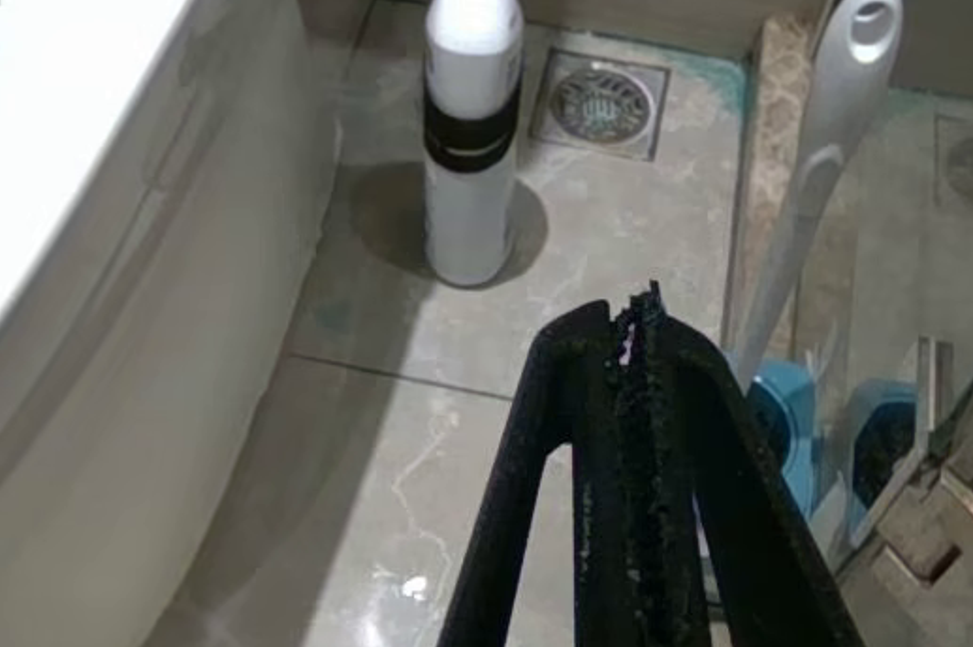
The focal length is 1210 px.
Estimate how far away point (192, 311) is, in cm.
70.3
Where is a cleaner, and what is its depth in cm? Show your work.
Pixel: (475, 10)
Opposite edges: (423, 102), (518, 105)
Span in the image = √((518 − 423)² + (105 − 102)²) = 95 px
Physical span ≈ 5.7 cm
Depth = focal length × physical span ÷ span in the image = 1210 × 5.7 ÷ 95 = 72.6 cm
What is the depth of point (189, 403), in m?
0.720
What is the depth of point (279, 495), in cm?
78.9
